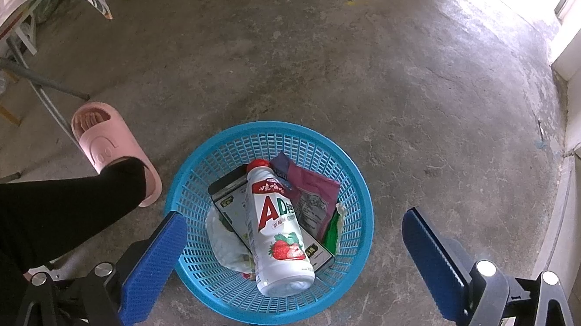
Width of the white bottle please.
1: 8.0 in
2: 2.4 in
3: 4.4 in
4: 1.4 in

2: 2.4 in

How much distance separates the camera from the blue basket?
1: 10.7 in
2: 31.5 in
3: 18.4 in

1: 10.7 in

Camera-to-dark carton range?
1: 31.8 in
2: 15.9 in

2: 15.9 in

